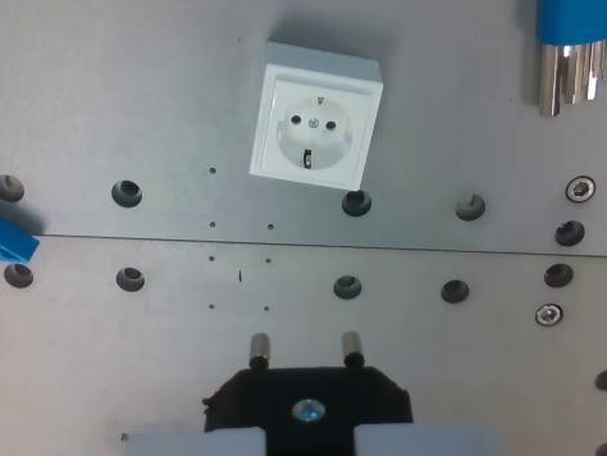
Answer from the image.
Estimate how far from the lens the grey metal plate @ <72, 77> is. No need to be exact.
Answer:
Approximately 436 mm.
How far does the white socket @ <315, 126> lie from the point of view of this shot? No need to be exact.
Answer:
The white socket @ <315, 126> sits about 417 mm away.
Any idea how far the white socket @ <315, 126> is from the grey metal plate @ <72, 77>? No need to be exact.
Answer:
Just about 140 mm.
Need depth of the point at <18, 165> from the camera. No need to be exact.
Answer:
Depth: 458 mm.
